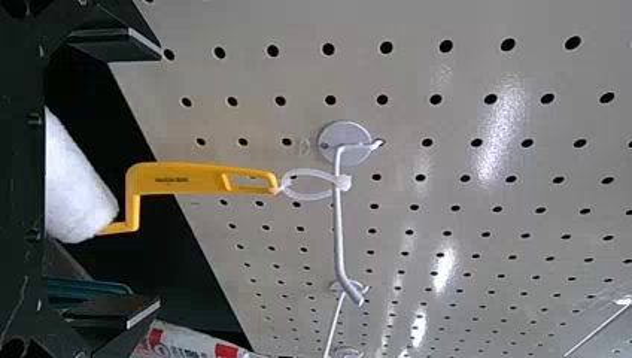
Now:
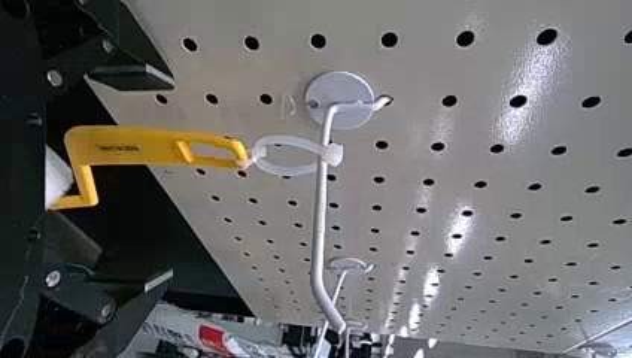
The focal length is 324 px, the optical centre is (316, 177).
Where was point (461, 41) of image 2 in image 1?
[433, 101]
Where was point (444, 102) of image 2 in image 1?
[423, 143]
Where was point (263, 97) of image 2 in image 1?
[284, 140]
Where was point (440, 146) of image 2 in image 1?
[422, 177]
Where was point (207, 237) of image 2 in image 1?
[218, 265]
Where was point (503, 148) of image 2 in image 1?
[469, 178]
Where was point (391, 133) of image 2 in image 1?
[384, 168]
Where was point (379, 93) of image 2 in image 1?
[375, 137]
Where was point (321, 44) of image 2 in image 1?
[332, 102]
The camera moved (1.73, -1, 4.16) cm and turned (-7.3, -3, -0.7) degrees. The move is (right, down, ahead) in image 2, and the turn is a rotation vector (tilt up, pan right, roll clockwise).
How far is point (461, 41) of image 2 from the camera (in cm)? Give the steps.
In image 1: (433, 101)
Lens distortion: small
Corrected for the turn = (433, 101) rotated by (7.3, 3, 0.7) degrees = (459, 55)
Shift in y = 55 - 41 = 14 px
Pixels from centre = 55 - 177 = -122 px
Depth = (focal length * move down - pixels from centre * move ahead) / shift = (324 * (-1) - (-122) * 4.16) / 14 = (-324 - (-507.52)) / 14 = 183.52 / 14 = 13.1 cm
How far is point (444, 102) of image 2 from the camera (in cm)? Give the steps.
In image 1: (423, 143)
Lens distortion: small
Corrected for the turn = (423, 143) rotated by (7.3, 3, 0.7) degrees = (445, 101)
Shift in x = 445 - 444 = 1 px, too small to triangulate
Depth: about 14.8 cm
